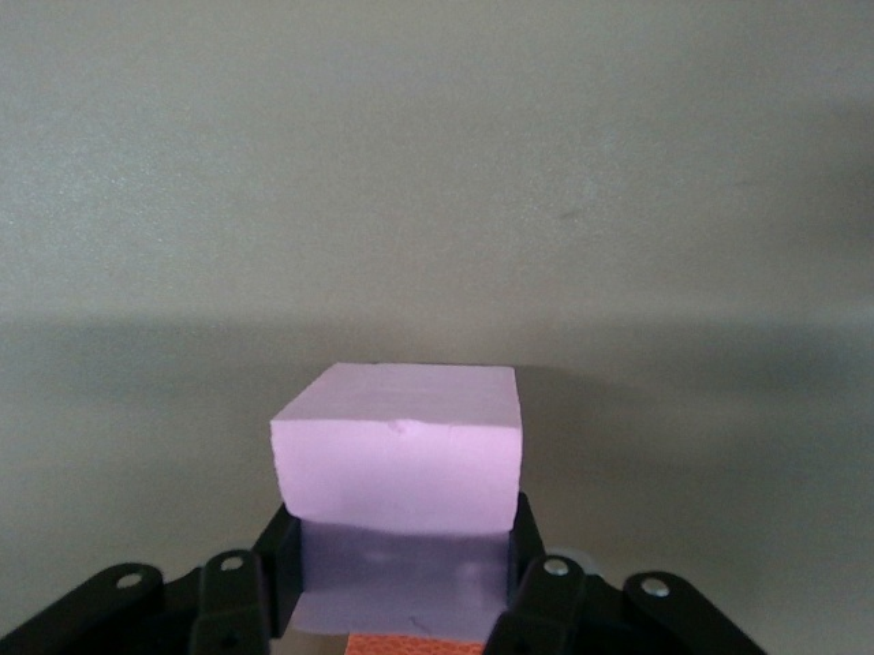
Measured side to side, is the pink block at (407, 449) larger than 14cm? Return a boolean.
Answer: false
